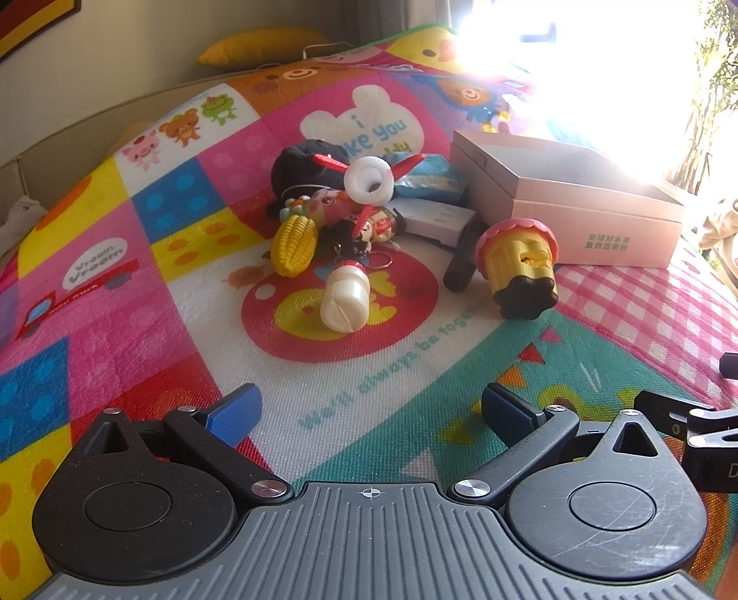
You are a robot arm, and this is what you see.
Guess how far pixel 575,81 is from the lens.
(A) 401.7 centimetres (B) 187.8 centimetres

B

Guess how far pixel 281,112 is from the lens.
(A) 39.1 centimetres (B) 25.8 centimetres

A

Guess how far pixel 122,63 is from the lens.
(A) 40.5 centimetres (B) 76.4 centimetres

B

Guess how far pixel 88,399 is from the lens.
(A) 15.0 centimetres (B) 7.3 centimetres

A

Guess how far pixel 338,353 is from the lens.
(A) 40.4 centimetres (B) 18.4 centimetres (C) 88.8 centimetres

B

